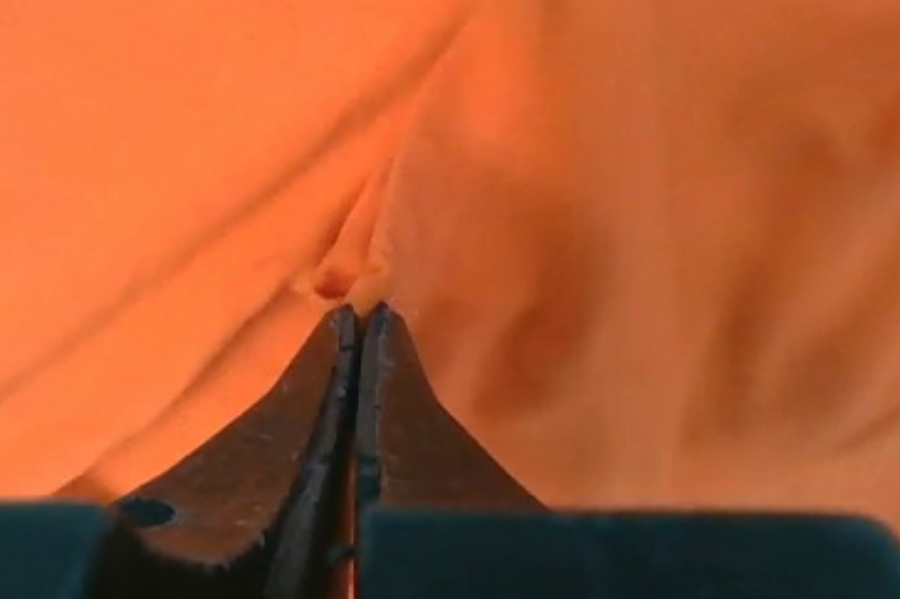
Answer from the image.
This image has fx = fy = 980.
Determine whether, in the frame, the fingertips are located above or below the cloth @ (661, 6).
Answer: Below.
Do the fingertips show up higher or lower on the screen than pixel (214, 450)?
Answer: Higher.
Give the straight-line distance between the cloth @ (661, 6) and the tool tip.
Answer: Roughly 8.1 cm.
